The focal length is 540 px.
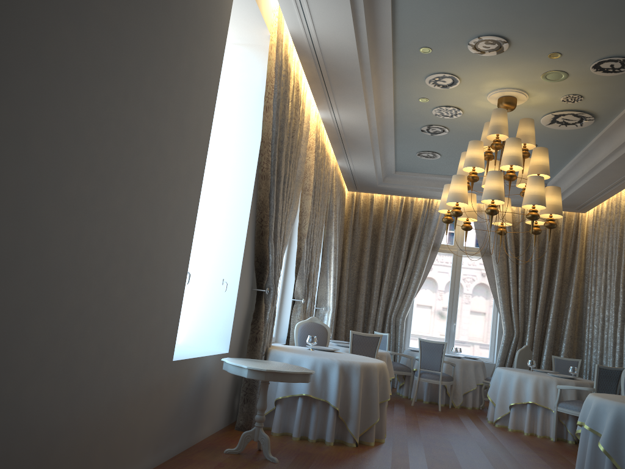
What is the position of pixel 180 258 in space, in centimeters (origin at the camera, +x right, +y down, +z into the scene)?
(-98, 18, 400)

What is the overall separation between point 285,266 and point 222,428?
10.6ft

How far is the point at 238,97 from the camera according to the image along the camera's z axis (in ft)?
19.2

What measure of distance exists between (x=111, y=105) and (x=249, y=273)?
3150 millimetres

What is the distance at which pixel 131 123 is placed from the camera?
10.2 feet

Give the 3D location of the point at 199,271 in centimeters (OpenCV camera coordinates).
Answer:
(-117, 38, 559)

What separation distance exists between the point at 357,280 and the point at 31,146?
32.5ft

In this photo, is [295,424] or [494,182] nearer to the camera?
[295,424]

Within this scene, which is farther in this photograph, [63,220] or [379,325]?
[379,325]

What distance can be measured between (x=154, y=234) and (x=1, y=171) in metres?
1.42

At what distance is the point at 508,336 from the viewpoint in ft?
35.7

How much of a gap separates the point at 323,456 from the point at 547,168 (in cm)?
417

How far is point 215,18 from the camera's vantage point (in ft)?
13.7

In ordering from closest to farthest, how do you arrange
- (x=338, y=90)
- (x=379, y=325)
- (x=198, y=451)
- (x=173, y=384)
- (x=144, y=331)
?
(x=144, y=331) < (x=173, y=384) < (x=198, y=451) < (x=338, y=90) < (x=379, y=325)

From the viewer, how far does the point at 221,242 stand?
560 cm

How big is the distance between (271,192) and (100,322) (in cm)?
301

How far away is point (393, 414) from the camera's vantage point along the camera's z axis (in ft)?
25.6

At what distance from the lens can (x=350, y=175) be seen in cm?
1072

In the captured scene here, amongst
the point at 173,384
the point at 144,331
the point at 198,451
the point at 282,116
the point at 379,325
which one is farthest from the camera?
the point at 379,325

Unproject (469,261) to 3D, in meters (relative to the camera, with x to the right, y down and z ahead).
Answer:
(5.25, 0.89, 18.09)

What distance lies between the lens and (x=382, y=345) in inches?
390

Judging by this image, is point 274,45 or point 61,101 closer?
point 61,101

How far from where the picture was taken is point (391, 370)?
336 inches
